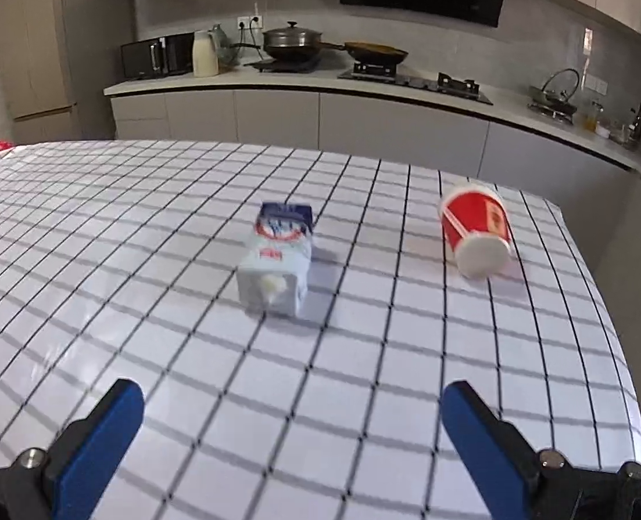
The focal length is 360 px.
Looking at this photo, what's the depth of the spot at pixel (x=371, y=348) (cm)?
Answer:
23.4 cm
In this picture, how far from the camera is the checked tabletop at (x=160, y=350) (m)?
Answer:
0.219 m
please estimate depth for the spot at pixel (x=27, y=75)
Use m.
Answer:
1.373 m
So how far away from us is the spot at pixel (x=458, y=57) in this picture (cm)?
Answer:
158.9 cm
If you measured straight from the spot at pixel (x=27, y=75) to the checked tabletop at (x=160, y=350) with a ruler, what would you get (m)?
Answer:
2.335 m
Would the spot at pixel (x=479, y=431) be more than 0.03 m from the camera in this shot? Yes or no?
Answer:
yes
